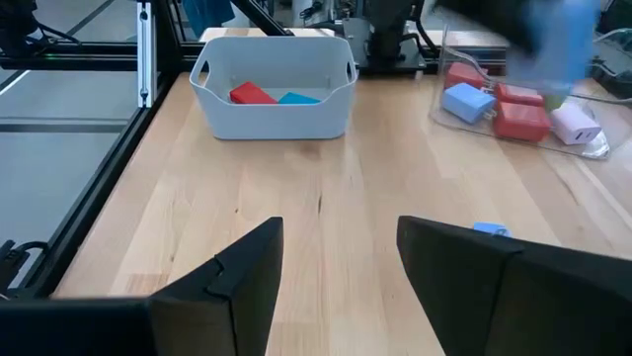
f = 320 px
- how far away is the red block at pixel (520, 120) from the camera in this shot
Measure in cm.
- The red block at pixel (520, 120) has a depth from the camera of 41 centimeters.
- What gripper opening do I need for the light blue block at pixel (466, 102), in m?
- A gripper closing on the light blue block at pixel (466, 102) needs an opening of about 0.06 meters.
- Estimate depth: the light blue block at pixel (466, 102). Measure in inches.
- The light blue block at pixel (466, 102) sits 17 inches from the camera.
